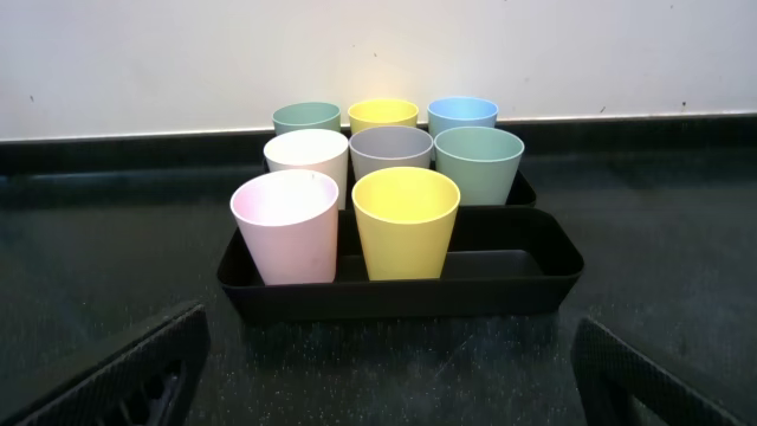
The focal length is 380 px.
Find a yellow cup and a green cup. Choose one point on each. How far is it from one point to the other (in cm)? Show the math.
Yellow cup: pixel (406, 197), depth ≈ 30.8 cm
Green cup: pixel (479, 161), depth ≈ 33.8 cm
Difference in the image plane ≈ 7.5 cm
Depth difference = 33.8 − 30.8 = 3.0 cm
Straight-line distance = √(difference in the image plane² + depth difference²) = √(7.5² + 3.0²) = 8.1 cm
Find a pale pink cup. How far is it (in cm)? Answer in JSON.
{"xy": [285, 212], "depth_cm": 30.8}
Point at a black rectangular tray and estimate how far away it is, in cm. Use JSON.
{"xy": [513, 264], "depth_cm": 33.0}
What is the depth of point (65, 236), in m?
0.40
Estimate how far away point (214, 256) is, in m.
0.36
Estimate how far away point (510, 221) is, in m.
0.33
